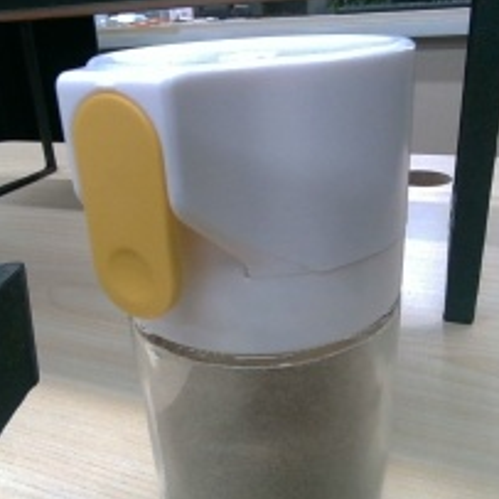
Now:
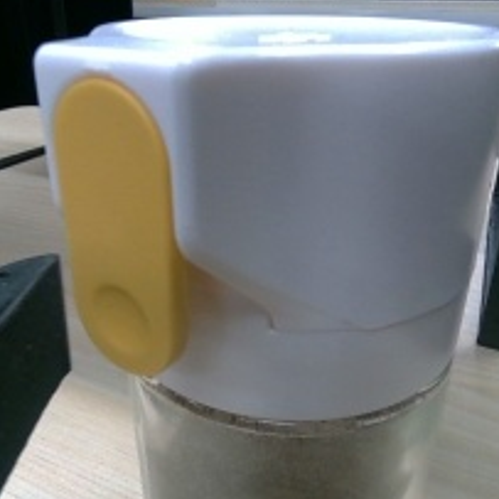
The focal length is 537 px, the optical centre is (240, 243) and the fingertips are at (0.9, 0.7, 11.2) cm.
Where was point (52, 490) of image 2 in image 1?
[67, 478]
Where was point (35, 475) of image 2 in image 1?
[50, 468]
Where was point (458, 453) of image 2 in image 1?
[428, 412]
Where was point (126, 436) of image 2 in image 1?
[130, 427]
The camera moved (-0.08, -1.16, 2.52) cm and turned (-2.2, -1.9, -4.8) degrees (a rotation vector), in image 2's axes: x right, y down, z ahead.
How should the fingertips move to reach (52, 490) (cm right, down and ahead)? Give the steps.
Same point in image 1: (67, 478)
Lens distortion: small
Without the rotation = (67, 478) rotated by (2.2, 1.9, 4.8) degrees = (71, 437)
Shift in y = 437 - 490 = -53 px
Pixels from centre = 437 - 243 = 194 px
Depth = (focal length × move down - pixels from centre × move ahead) / shift = (537 × (-1.16) - 194 × 2.52) / (-53) = (-622.92 - 488.88) / (-53) = -1111.8 / (-53) = 21.0 cm
Right of the camera = (x - centre x) × depth / focal length = (52 - 240) × 21.0 / 537 = -7.4 cm
Down from the camera = (y - centre y) × depth / focal length = (490 - 243) × 21.0 / 537 = 9.7 cm
Offset = (right, down, depth) - fingertips = (-7.4, 9.7, 21.0) - (0.9, 0.7, 11.2) = (-8.3, 9.0, 9.8) cm
Between the fingers? no
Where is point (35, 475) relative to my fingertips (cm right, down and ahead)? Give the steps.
Same point in image 1: (50, 468)
Lens distortion: small
Without the rotation = (50, 468) rotated by (2.2, 1.9, 4.8) degrees = (56, 426)
Shift in y = 426 - 475 = -49 px
Pixels from centre = 426 - 243 = 183 px
Depth = (focal length × move down - pixels from centre × move ahead) / shift = (537 × (-1.16) - 183 × 2.52) / (-49) = (-622.92 - 461.16) / (-49) = -1084.08 / (-49) = 22.1 cm
Right of the camera = (x - centre x) × depth / focal length = (35 - 240) × 22.1 / 537 = -8.4 cm
Down from the camera = (y - centre y) × depth / focal length = (475 - 243) × 22.1 / 537 = 9.5 cm
Offset = (right, down, depth) - fingertips = (-8.4, 9.5, 22.1) - (0.9, 0.7, 11.2) = (-9.3, 8.8, 10.9) cm
Between the fingers? no
